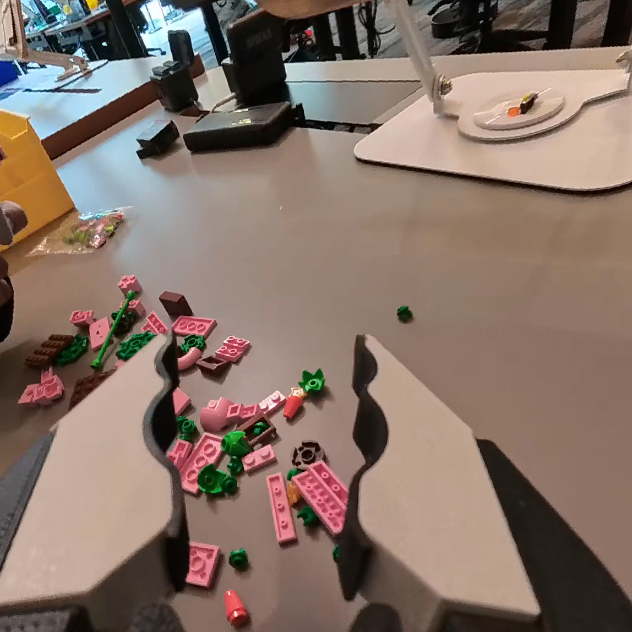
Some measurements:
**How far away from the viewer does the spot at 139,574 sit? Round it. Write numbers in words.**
six centimetres

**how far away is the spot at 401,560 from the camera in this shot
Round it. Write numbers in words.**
six centimetres

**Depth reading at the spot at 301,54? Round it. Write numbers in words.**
two hundred eighty-nine centimetres

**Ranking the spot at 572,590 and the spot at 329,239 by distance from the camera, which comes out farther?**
the spot at 329,239

